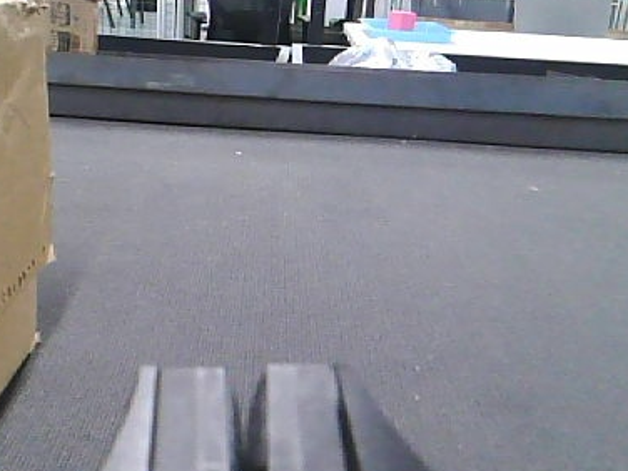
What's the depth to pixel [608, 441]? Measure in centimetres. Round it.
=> Pixel [608, 441] sits about 43 centimeters away.
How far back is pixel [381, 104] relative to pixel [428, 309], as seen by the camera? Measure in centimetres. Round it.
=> Something like 50 centimeters.
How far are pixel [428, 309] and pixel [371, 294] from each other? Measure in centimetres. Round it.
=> Approximately 4 centimeters.
